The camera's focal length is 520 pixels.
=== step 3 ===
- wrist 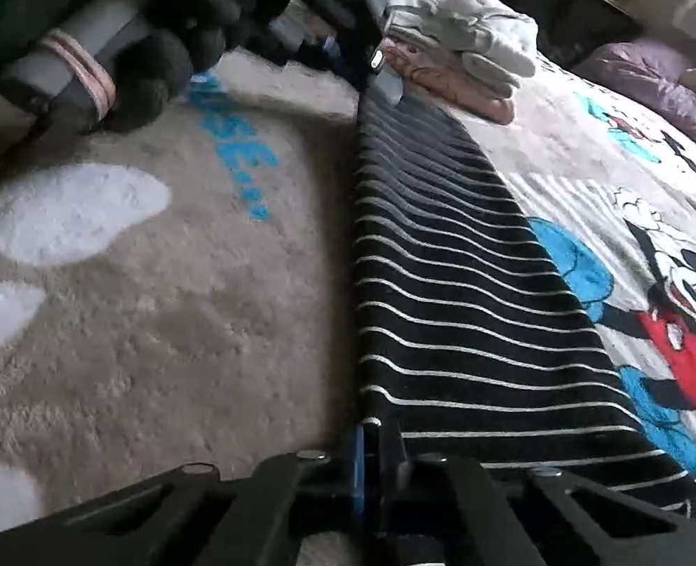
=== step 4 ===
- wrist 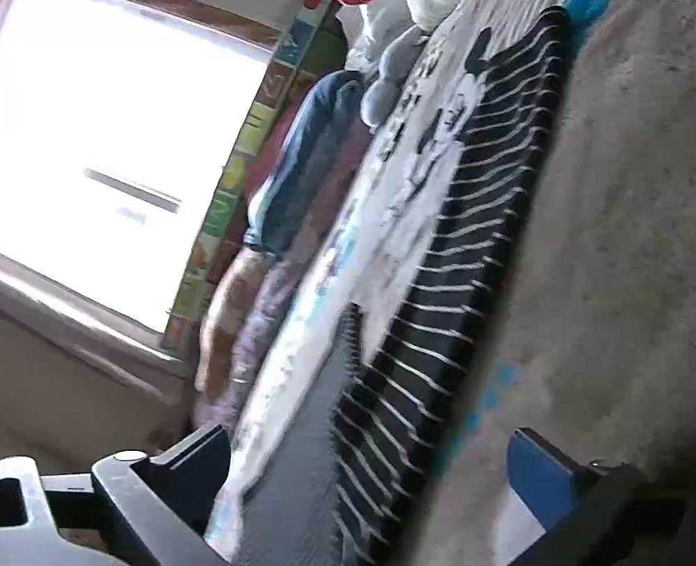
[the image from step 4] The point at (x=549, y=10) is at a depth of 28.5 centimeters.
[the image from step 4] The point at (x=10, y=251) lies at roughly 205.2 centimeters from the camera.
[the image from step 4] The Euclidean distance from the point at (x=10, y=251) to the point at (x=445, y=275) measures 239.0 centimeters.
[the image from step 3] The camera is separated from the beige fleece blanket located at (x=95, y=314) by 17.1 centimeters.
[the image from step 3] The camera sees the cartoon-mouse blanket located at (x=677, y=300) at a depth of 34.7 centimeters.
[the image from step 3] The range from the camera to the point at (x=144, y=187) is 22.5 centimeters.
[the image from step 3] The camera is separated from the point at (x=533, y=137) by 48.0 centimeters.
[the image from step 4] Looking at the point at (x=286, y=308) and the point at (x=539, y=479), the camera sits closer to the point at (x=539, y=479).
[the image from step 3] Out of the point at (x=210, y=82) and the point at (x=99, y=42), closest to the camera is the point at (x=99, y=42).
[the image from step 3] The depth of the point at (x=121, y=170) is 22.8 centimeters.
